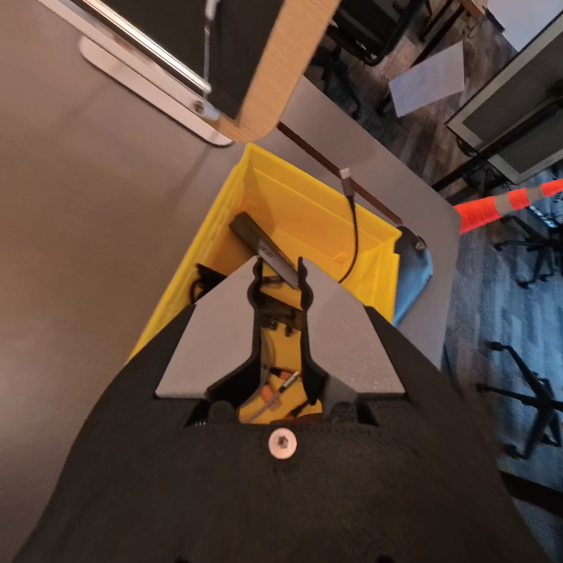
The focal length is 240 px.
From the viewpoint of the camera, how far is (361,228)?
31.0cm

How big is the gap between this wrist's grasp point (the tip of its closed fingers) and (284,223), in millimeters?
199

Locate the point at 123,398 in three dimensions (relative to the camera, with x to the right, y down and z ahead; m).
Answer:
(-0.041, 0.030, 0.062)

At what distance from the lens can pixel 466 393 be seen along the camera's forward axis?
142.4cm

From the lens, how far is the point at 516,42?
13.789ft

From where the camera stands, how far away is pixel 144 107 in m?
0.33

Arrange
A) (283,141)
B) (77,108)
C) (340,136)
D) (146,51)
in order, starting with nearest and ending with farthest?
(146,51) < (77,108) < (283,141) < (340,136)

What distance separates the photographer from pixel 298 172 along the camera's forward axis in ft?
0.87

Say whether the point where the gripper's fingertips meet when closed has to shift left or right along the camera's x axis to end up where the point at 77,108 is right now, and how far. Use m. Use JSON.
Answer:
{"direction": "left", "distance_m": 0.255}

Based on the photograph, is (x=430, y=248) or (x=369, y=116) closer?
(x=430, y=248)

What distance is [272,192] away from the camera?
0.30 meters

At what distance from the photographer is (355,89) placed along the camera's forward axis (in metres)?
1.94

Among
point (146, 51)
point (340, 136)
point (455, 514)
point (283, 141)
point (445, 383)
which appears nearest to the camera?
point (455, 514)

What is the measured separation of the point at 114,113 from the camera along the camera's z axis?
1.022ft

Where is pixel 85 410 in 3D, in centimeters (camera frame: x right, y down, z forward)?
(-18.3, 12.0, 22.0)

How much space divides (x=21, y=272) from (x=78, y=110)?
0.22 metres

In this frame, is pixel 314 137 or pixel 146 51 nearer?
pixel 146 51

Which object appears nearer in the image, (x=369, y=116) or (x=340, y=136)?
(x=340, y=136)

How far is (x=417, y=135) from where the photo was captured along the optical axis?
2104 mm

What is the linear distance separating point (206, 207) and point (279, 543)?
336 mm

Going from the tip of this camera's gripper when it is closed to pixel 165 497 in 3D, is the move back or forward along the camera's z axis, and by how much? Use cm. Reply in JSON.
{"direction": "back", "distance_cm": 11.0}

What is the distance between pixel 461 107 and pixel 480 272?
176.8cm

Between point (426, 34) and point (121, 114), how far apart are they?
4.22m

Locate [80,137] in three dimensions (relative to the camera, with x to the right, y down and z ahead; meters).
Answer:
(-0.244, -0.174, 0.287)

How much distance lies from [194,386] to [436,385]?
0.07 m

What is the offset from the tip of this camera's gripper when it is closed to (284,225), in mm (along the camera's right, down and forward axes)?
(5, -67, 189)

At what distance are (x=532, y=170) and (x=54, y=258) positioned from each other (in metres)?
0.93
